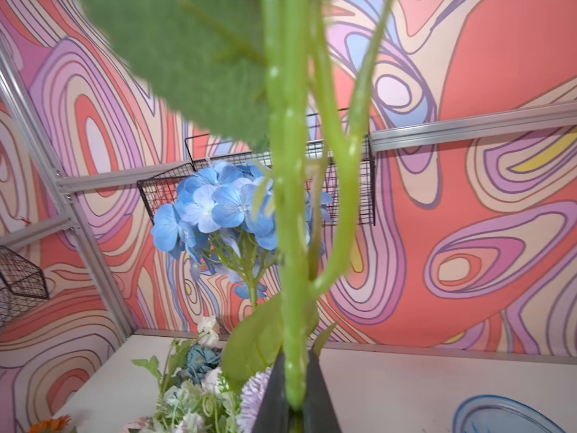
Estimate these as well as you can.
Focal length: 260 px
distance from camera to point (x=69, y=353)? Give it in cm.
roughly 70.7 centimetres
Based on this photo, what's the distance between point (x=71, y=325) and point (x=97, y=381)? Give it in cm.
roughly 16.2 centimetres
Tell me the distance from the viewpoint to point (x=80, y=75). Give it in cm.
roughly 60.0 centimetres
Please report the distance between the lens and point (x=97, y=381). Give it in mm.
roughly 677 millimetres
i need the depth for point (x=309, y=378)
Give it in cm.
roughly 7.4 centimetres
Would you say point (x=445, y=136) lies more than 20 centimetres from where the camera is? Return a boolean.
true
